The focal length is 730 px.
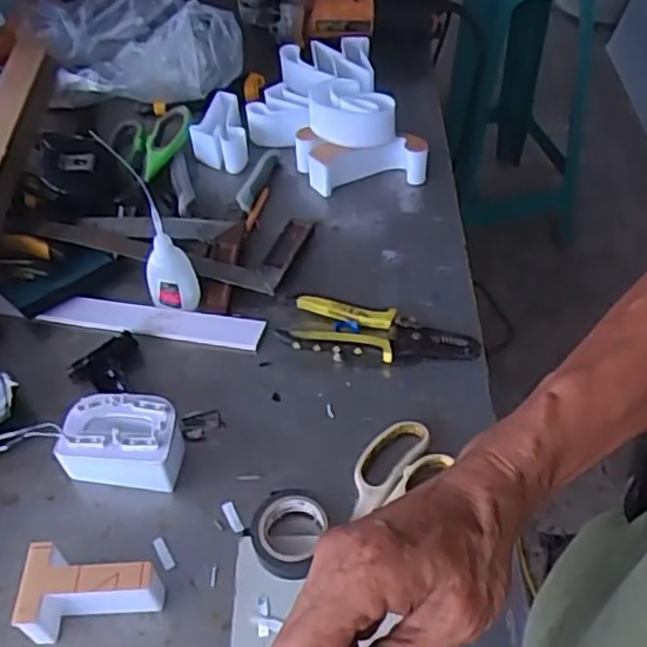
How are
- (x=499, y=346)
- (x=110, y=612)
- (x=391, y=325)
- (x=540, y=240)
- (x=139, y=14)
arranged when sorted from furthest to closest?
(x=540, y=240) → (x=499, y=346) → (x=139, y=14) → (x=391, y=325) → (x=110, y=612)

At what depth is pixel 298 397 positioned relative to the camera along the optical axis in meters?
0.609

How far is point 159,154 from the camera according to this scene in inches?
30.87

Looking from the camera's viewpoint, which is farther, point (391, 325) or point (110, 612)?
point (391, 325)

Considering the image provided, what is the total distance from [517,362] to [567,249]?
379 millimetres

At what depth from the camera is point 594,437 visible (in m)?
0.349

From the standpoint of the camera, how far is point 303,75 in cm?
85.3

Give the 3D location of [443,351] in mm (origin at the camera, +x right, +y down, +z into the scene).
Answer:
(104, 24, 630)

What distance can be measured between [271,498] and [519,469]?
0.240 metres

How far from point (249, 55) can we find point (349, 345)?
51.6cm

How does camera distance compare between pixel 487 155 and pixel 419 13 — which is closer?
pixel 419 13

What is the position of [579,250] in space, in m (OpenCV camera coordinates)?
(0.631, -0.179, 1.772)

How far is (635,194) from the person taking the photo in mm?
1916

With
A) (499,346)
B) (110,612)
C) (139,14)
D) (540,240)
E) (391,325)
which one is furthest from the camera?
(540,240)

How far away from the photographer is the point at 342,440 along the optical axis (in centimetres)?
58.0

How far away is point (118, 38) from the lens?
876mm

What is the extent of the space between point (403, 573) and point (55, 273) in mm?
507

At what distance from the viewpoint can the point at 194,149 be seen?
80.9 cm

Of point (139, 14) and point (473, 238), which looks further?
point (473, 238)

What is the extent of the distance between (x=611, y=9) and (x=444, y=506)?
231.8 cm

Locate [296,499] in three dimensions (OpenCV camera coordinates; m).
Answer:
(-0.019, 0.128, 0.529)

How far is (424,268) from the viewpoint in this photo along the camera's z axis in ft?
2.298

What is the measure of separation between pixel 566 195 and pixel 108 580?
5.338 feet
